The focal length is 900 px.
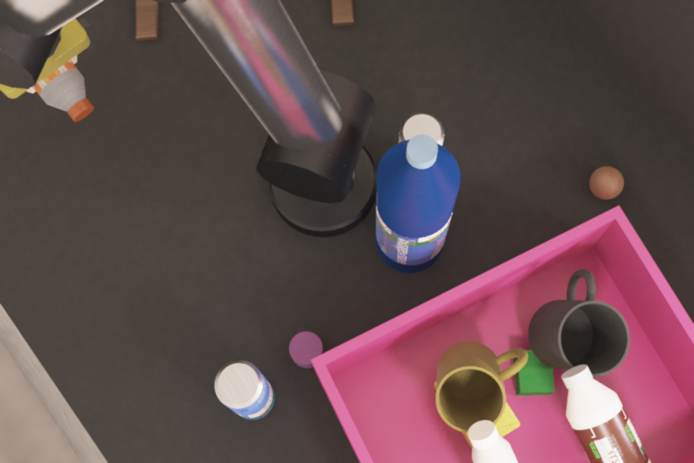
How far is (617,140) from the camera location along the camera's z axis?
1.20m

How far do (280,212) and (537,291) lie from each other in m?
0.34

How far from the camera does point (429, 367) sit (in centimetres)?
111.8

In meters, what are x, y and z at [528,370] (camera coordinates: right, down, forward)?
(0.218, 0.166, 1.081)

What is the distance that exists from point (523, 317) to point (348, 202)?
0.26 m

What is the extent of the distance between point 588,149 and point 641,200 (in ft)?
0.32

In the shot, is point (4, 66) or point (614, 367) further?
point (614, 367)

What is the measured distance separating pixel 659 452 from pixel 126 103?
2.703 feet

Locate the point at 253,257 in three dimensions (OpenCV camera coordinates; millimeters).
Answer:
(-121, 34, 1169)

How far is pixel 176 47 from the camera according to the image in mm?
1262

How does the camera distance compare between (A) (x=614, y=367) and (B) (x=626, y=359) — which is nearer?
(A) (x=614, y=367)

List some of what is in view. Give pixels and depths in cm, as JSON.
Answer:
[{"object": "bottle", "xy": [414, 202], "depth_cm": 92.2}, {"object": "cylinder", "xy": [305, 349], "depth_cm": 110.4}]

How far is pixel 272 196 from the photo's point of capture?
45.59 inches

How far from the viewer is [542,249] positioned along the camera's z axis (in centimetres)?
103.7

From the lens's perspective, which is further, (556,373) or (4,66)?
(556,373)

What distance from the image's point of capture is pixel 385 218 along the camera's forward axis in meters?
0.99

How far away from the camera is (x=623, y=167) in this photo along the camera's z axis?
3.910 feet

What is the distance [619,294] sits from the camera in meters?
1.14
